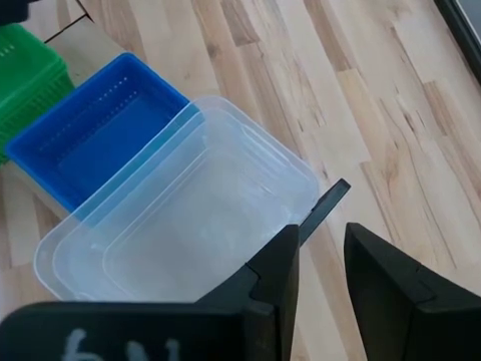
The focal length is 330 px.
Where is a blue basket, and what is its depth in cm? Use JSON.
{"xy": [88, 135], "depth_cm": 37.1}
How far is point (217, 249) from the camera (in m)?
0.37
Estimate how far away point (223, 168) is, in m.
0.38
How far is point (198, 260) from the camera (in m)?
0.37
